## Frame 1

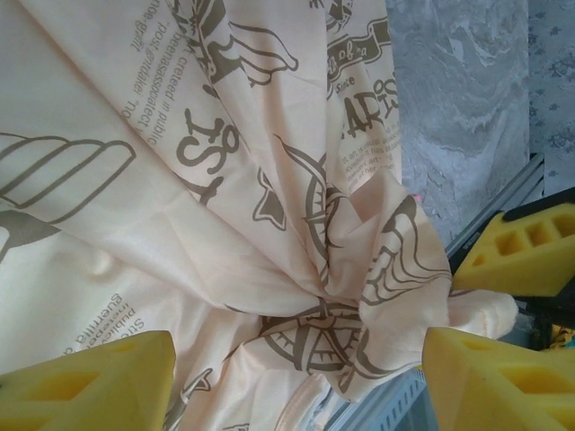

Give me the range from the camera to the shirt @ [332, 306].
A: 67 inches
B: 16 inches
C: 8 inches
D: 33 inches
C
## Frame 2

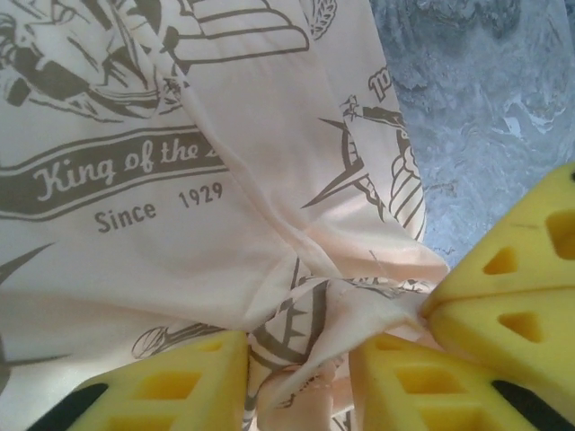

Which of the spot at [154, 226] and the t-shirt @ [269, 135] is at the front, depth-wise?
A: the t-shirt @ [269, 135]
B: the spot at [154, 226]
B
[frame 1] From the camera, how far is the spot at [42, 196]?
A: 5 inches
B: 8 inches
A
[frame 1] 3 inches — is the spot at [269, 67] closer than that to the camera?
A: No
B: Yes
A
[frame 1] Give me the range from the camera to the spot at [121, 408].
3 inches
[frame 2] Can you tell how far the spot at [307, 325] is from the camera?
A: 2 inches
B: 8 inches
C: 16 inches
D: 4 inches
D
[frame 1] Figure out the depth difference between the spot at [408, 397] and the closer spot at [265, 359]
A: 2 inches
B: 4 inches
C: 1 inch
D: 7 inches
D
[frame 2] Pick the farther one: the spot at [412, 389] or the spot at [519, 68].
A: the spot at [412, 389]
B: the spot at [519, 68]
B
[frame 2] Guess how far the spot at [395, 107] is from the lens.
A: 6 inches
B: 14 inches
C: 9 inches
C
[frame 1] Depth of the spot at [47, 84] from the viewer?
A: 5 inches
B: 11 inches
A
